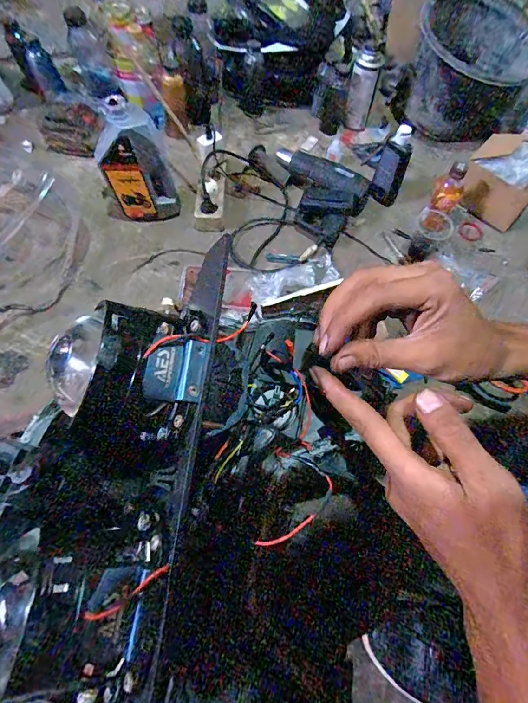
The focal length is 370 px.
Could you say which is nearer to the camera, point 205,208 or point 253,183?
point 205,208

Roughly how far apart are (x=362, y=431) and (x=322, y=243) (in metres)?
0.574

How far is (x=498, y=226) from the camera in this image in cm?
76.1

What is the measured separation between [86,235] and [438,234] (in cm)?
70.5

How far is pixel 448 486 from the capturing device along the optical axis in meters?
0.210

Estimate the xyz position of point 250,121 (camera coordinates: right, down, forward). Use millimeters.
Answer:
(-28, -570, 886)

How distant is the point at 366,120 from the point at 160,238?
57.0 cm

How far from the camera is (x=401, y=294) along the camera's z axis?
0.237 metres

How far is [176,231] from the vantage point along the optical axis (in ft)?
2.492

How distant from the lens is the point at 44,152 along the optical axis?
842mm

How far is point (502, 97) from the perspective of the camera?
0.783 m

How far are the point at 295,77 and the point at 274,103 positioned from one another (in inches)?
4.00

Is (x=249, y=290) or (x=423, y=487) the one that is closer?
(x=423, y=487)

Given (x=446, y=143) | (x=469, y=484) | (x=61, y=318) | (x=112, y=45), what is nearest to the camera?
(x=469, y=484)

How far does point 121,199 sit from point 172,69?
30.4cm

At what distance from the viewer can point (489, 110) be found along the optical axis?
0.819 meters

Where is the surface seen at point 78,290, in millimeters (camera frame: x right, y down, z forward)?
(-329, -116, 699)

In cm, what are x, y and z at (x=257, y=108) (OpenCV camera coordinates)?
(-1.3, -61.9, 90.8)

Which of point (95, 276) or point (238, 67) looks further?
point (238, 67)

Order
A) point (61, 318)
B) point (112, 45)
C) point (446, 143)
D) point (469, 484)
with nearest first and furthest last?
1. point (469, 484)
2. point (61, 318)
3. point (112, 45)
4. point (446, 143)

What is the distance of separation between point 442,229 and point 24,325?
32.32 inches

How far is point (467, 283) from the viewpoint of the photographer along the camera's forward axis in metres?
0.702

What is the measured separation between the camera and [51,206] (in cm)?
77.1
